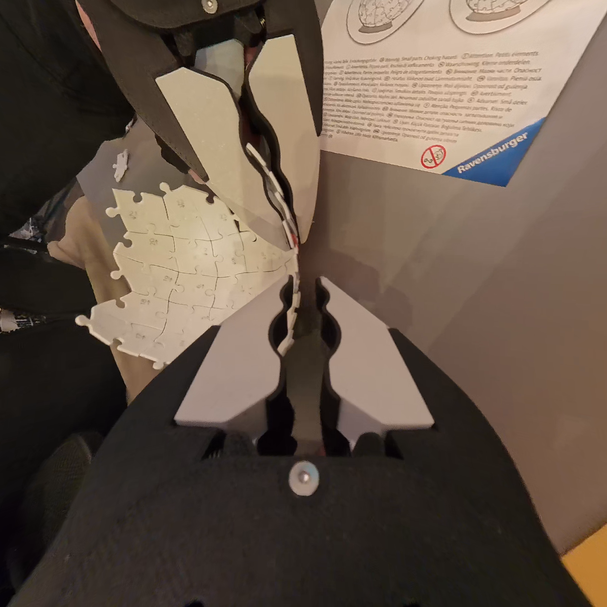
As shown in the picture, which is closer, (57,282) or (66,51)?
(66,51)

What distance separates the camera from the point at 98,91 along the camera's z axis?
20.2 cm

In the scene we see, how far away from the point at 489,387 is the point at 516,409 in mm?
12

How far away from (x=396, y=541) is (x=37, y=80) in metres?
0.326

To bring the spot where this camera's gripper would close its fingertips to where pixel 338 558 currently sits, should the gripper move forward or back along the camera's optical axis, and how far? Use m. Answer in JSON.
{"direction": "back", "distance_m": 0.112}

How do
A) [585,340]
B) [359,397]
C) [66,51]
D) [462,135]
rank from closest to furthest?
[359,397] → [585,340] → [462,135] → [66,51]

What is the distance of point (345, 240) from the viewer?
160 mm

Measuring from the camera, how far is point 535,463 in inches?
4.24

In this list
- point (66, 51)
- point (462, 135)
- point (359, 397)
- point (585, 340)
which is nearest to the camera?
point (359, 397)

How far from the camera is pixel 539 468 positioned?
4.21 inches

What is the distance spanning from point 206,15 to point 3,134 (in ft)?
0.759

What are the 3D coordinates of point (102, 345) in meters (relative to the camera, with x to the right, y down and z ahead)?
(-0.235, 0.048, 0.297)

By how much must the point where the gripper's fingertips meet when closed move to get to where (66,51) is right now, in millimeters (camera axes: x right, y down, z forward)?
(-163, -159, 22)

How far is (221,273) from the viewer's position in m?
0.185

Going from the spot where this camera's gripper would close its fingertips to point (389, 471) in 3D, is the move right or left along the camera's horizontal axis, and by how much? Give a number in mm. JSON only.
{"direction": "right", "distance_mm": 17}

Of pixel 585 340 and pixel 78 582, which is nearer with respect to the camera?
pixel 78 582

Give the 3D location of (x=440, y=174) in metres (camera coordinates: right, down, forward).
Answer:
(0.072, -0.067, 0.133)

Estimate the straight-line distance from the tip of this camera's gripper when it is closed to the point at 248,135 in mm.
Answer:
84

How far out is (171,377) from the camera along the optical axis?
74mm

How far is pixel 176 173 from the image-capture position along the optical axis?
26.1 centimetres

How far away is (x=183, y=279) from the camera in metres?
0.184

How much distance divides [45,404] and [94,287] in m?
0.145

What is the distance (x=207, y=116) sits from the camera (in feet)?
0.374

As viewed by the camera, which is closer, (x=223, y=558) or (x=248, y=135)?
(x=223, y=558)

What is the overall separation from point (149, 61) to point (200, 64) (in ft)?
0.089

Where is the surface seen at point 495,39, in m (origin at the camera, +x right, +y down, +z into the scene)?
(0.093, -0.127, 0.123)
